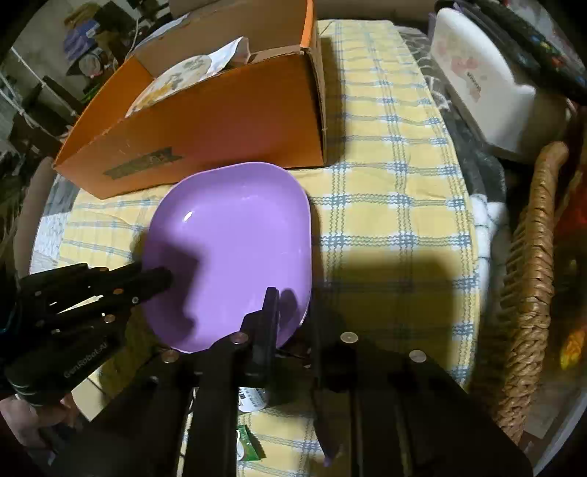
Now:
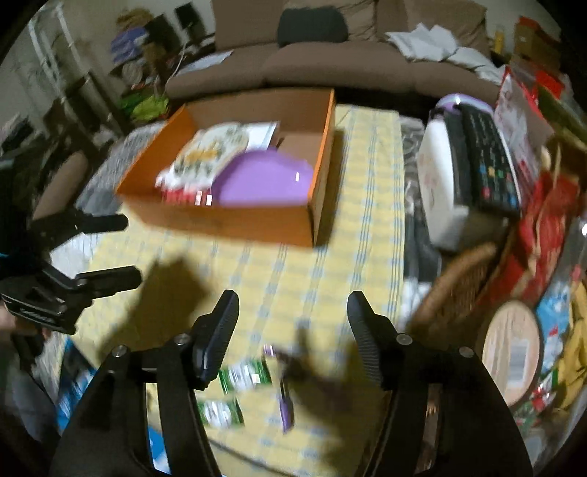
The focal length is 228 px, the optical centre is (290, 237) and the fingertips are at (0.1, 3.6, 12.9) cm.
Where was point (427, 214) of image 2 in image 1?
[471, 106]
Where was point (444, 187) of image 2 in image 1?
[491, 63]
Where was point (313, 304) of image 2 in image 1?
[342, 249]
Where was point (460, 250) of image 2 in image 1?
[522, 155]
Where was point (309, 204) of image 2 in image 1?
[305, 48]
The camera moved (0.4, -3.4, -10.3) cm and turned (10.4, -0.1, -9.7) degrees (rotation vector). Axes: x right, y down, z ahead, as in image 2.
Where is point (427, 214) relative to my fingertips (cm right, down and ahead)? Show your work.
In image 1: (471, 106)
Lens distortion: too large to triangulate
Estimated depth ≈ 24.6 cm
Right of the camera ≈ 17.1 cm
Down from the camera ≈ -2.9 cm
Offset = (right, down, depth) − fingertips = (17.1, -2.9, 24.6) − (0.1, 3.6, 12.9) = (17.0, -6.5, 11.7) cm
Between the fingers? no
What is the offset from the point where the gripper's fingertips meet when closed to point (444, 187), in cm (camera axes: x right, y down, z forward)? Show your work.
In image 1: (491, 63)
Lens distortion: too large to triangulate
Estimated depth ≈ 19.7 cm
Right of the camera ≈ 16.4 cm
Down from the camera ≈ -5.3 cm
Offset = (right, down, depth) − fingertips = (16.4, -5.3, 19.7) − (0.1, 3.6, 12.9) = (16.3, -8.9, 6.8) cm
Between the fingers? no
